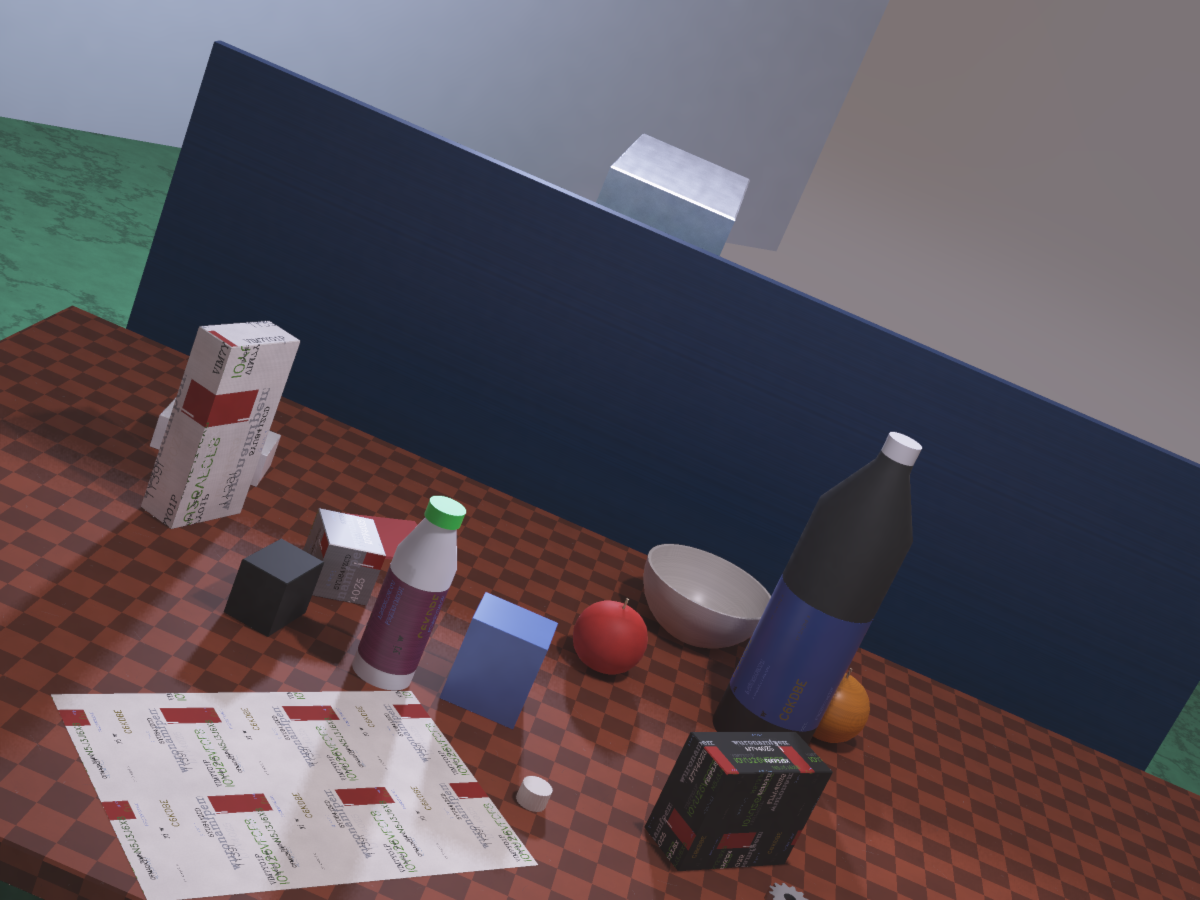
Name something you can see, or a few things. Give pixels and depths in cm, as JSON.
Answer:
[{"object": "box", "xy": [737, 799], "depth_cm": 121.8}]

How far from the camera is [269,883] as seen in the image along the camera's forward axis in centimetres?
103.5

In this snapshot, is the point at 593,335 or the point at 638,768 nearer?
the point at 638,768

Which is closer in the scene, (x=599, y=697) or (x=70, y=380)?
(x=599, y=697)

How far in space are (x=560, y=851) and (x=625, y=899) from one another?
0.060 m

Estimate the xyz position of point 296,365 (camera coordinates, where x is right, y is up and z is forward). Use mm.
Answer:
(-372, 104, 1983)

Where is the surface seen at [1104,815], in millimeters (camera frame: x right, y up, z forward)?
(501, -363, 1606)

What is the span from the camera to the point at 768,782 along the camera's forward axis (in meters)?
1.227

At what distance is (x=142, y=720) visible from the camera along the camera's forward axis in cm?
113.8

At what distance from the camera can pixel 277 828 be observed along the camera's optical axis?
108.8cm

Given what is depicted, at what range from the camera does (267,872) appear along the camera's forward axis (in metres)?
1.044

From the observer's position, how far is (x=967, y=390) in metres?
1.873

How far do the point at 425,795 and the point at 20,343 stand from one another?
0.720 m

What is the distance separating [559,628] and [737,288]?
1.783 ft

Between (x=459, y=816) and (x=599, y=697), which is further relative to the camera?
(x=599, y=697)

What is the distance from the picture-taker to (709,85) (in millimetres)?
6146

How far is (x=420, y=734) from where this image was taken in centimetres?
125.9

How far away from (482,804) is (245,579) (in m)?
0.269
